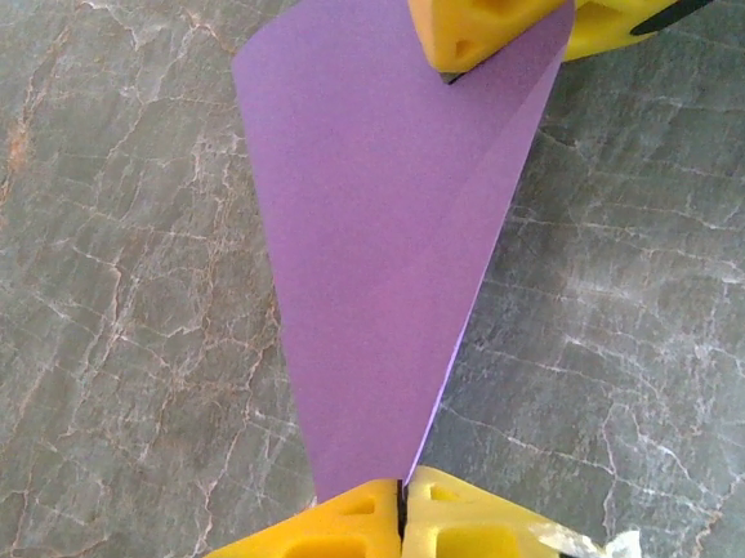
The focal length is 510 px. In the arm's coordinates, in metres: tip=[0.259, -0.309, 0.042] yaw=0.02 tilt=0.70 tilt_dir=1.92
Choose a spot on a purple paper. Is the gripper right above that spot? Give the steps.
Purple paper: pixel (388, 166)
Spot straight below the gripper: (446, 479)
Offset right in the image ≈ -0.011 m
Offset up in the image ≈ 0.078 m
Image right, in the arm's axes = (cos(yaw), sin(yaw)) = (cos(0.02), sin(0.02)) = (1.000, 0.020)
Image up, in the arm's axes = (-sin(yaw), cos(yaw)) = (-0.020, 1.000)
Move = offset right × image right + offset up × image up = -0.011 × (1.000, 0.020) + 0.078 × (-0.020, 1.000) = (-0.013, 0.078) m
Target = tip + move = (0.259, -0.309) + (-0.013, 0.078) = (0.246, -0.231) m
Length of the move = √((-0.013)² + 0.078²) = 0.079 m
Lined up (within 0.02 m)? 0.079 ≥ 0.02, so no
